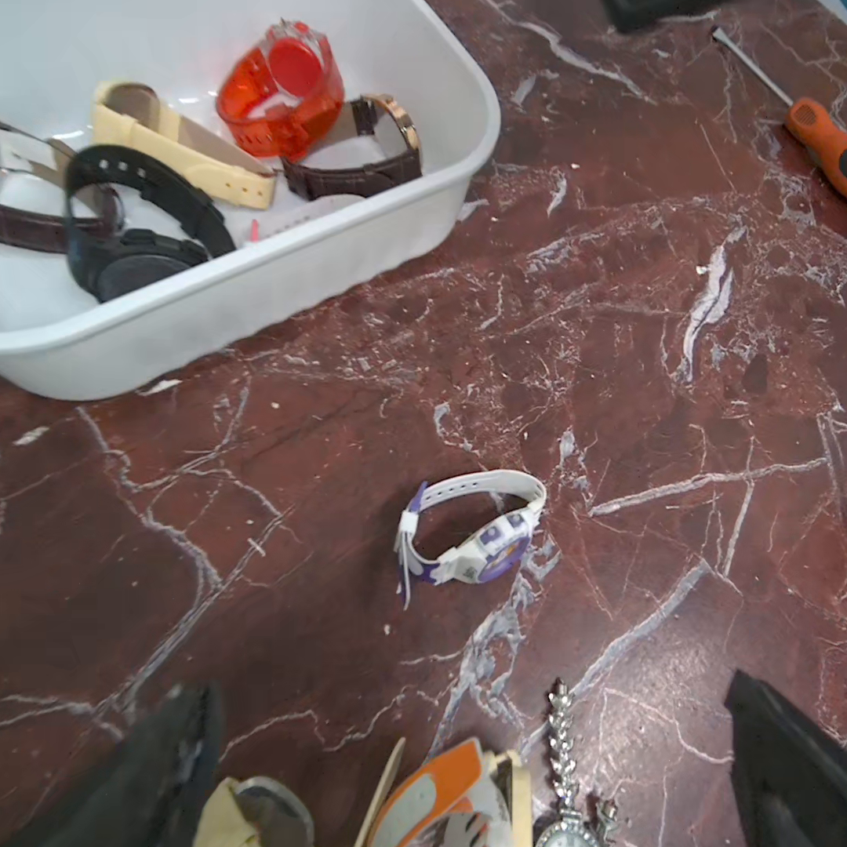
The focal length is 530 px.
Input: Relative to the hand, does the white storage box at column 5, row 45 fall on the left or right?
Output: left
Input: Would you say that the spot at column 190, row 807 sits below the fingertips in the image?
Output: yes
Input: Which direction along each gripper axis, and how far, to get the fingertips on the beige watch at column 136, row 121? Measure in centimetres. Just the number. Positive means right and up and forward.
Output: -15.0, 8.8, 20.1
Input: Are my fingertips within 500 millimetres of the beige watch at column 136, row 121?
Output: yes
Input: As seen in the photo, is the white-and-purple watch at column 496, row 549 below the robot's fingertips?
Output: no
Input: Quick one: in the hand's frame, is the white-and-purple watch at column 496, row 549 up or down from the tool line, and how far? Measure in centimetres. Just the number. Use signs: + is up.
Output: -4.8
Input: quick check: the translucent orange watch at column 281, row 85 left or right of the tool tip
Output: left
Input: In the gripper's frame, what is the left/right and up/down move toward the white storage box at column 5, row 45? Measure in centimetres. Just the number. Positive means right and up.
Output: -20.0, 11.5
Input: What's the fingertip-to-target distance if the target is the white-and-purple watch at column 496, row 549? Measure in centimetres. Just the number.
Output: 10.5
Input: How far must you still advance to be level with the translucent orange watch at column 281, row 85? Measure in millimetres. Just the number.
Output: 261
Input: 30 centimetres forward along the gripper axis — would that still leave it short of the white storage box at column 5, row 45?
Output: no
